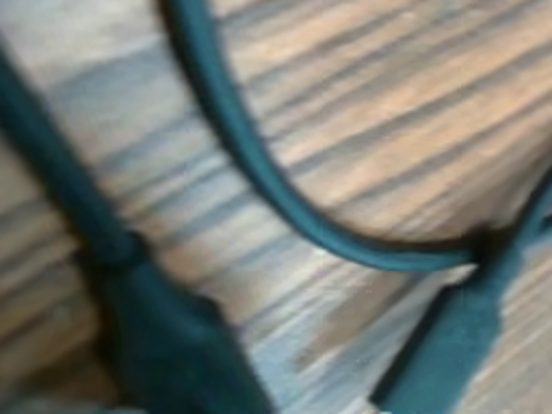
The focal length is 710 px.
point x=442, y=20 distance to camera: 9.1 cm.
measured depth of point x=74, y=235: 7.6 cm.
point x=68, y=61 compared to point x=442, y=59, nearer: Point x=68, y=61.
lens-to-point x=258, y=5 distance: 7.6 cm.
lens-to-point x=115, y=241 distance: 7.7 cm.
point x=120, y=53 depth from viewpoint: 7.0 cm.
